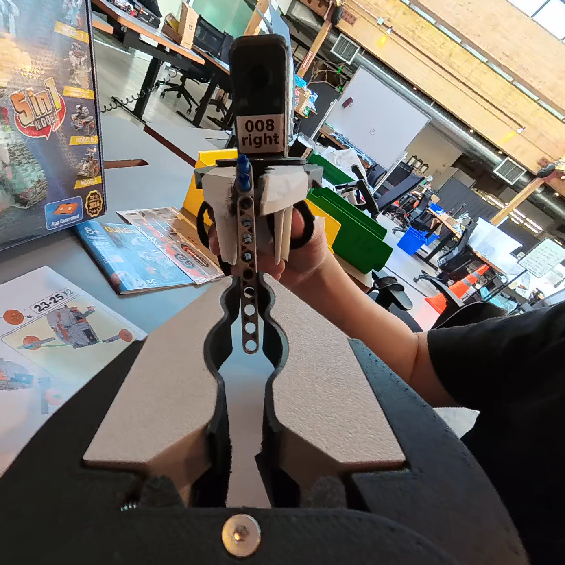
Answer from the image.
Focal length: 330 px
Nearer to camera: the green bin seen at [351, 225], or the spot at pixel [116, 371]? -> the spot at pixel [116, 371]
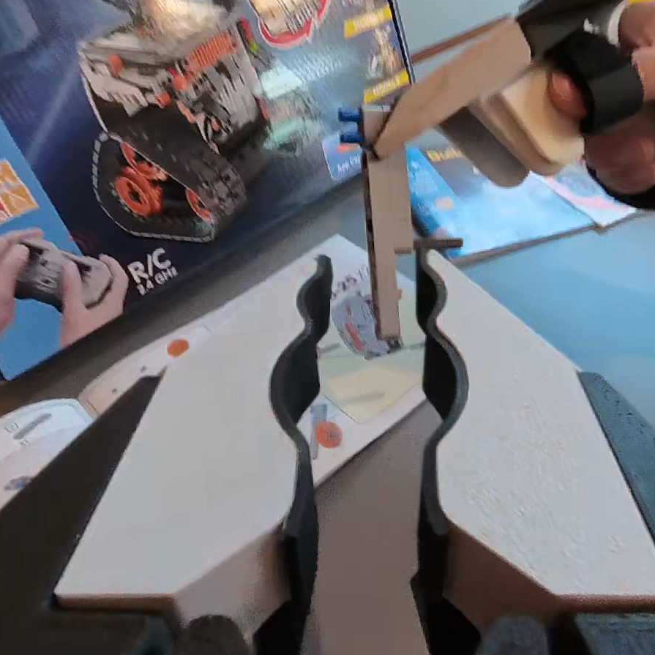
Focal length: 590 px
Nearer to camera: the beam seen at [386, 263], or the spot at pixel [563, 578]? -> the spot at pixel [563, 578]
